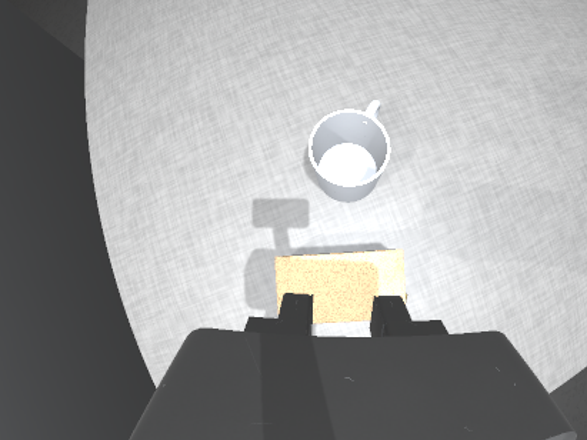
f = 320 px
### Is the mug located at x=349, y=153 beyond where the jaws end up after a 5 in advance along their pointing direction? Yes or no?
yes

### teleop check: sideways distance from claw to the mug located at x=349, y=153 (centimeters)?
right 2.4 cm

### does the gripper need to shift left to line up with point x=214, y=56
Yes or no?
yes

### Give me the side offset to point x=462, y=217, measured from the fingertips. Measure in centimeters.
right 17.1 cm

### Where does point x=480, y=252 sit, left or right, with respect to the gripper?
right

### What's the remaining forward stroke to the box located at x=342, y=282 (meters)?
approximately 0.134 m

